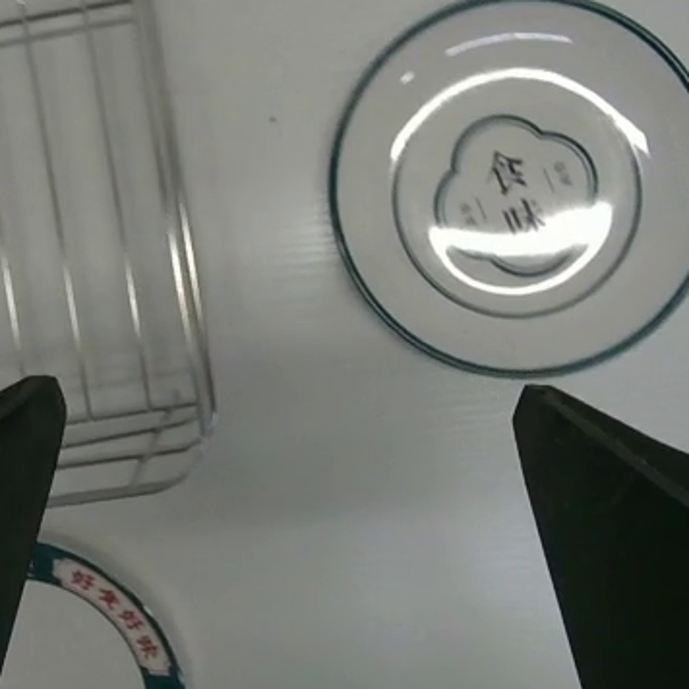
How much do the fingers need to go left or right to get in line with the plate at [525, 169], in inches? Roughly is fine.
5 inches to the right
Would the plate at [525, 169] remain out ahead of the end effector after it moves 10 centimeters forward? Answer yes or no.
Yes
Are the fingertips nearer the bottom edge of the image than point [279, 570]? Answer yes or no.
No
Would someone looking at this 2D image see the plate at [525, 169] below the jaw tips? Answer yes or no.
No
